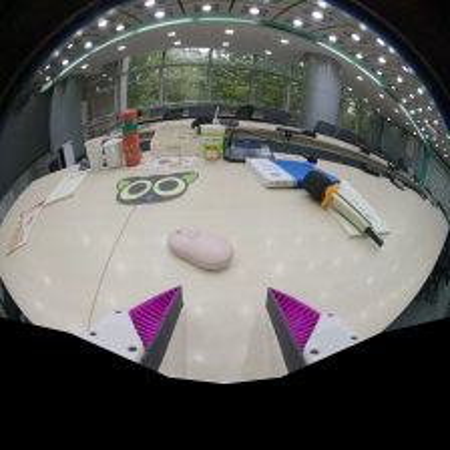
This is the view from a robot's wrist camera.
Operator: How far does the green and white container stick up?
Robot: 131 mm
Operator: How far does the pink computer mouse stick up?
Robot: 30 mm
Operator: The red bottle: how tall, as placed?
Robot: 209 mm
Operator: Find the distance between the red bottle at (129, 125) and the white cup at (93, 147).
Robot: 187 mm
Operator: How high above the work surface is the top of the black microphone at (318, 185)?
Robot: 68 mm
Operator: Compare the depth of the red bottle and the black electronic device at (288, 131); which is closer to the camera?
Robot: the red bottle
